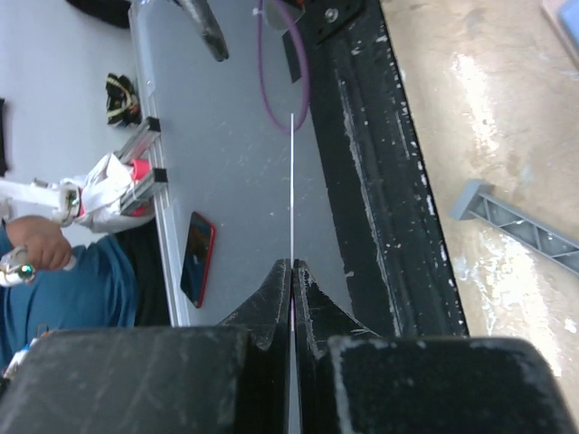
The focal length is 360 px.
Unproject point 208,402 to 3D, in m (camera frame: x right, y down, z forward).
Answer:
(-0.007, 0.015, 0.030)

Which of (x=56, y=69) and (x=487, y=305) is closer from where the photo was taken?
(x=487, y=305)

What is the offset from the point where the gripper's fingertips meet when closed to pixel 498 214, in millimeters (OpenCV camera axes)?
(147, -24, 106)

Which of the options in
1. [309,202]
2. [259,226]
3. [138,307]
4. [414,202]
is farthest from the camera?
[138,307]

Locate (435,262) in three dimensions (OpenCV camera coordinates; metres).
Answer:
(0.121, 0.035, 0.310)

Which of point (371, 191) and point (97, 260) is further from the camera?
point (97, 260)

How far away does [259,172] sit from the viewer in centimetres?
48.1

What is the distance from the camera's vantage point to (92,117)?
221.3cm

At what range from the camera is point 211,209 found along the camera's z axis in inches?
22.72

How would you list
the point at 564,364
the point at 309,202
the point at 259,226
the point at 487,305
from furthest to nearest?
the point at 259,226
the point at 309,202
the point at 487,305
the point at 564,364

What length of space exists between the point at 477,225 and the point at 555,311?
0.080 m

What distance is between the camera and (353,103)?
367 mm

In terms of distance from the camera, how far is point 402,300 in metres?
0.334

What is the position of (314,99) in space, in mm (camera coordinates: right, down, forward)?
(20, -139, 402)

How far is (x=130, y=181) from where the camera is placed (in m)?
0.786

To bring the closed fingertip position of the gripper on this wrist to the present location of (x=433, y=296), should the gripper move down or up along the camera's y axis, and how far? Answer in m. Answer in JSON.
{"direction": "down", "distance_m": 0.047}

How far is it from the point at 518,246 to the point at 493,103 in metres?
0.111

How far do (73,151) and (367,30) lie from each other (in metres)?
2.239

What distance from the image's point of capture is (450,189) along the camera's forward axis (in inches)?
11.81

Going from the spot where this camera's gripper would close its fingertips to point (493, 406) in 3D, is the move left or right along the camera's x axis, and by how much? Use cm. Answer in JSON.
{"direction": "right", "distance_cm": 1.8}

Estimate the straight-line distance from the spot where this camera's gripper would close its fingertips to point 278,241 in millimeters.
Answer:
310

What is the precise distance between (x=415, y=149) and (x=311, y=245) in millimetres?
160

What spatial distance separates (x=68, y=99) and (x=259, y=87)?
2.217 metres

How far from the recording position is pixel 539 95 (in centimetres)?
25.0

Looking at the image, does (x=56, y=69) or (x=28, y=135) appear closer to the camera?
(x=28, y=135)

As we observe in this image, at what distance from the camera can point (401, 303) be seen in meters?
0.335

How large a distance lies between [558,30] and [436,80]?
87mm
